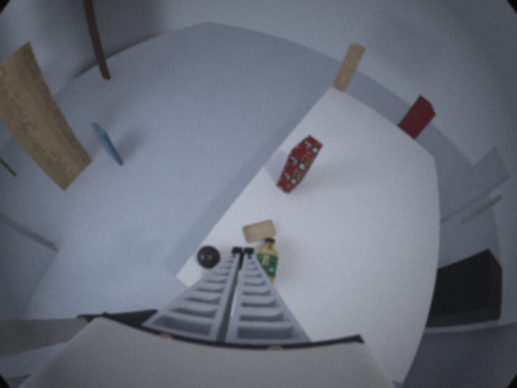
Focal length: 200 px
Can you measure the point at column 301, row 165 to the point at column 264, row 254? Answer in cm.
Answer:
approximately 26.4 centimetres
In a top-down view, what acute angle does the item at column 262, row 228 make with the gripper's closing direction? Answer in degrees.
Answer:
approximately 20 degrees
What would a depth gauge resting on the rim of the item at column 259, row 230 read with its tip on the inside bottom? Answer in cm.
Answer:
approximately 0.8 centimetres
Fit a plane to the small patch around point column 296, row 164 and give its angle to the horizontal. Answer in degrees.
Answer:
approximately 90 degrees
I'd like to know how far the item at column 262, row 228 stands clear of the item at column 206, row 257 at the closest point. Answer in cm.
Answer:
approximately 8.9 centimetres
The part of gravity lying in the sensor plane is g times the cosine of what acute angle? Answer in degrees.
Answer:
approximately 60 degrees
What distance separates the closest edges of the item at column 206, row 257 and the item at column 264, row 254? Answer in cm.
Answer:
approximately 9.4 centimetres
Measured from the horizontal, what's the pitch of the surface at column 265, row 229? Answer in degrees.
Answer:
approximately 0 degrees
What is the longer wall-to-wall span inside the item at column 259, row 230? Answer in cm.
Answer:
approximately 9.3 centimetres
